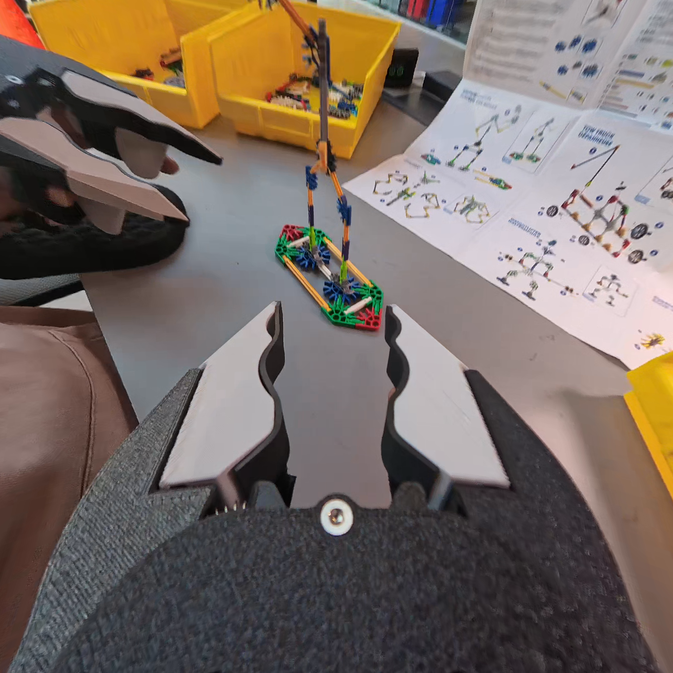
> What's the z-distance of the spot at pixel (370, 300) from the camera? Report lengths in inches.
roughly 11 inches
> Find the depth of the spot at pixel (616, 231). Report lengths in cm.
roughly 36 centimetres
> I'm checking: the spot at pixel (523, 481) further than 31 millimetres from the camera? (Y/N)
Y
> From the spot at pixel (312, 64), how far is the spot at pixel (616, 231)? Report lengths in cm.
roughly 60 centimetres
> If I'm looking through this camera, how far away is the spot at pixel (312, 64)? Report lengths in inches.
roughly 22 inches
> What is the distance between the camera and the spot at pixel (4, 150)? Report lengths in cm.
roughly 16 centimetres
